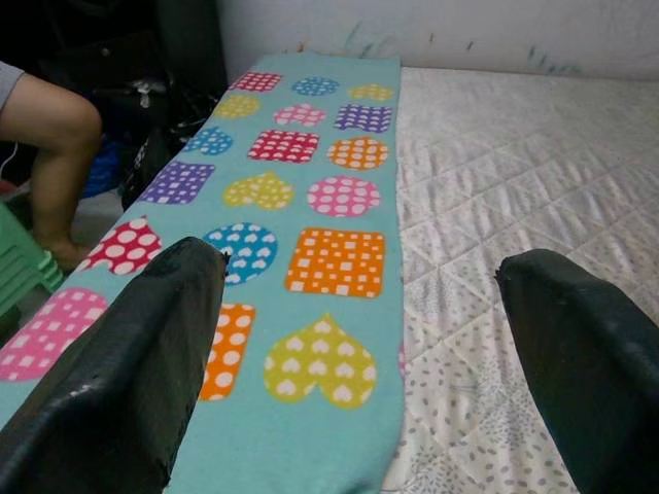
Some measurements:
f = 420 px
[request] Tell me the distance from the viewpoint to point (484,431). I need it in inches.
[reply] 17.3 in.
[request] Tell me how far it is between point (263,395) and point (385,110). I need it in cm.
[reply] 80.0 cm.
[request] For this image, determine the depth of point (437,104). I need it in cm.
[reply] 110.4 cm.
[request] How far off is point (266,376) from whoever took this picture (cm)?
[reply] 48.1 cm.
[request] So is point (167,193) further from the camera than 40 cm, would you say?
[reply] Yes.
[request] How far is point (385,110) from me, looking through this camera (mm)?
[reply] 1051 mm.
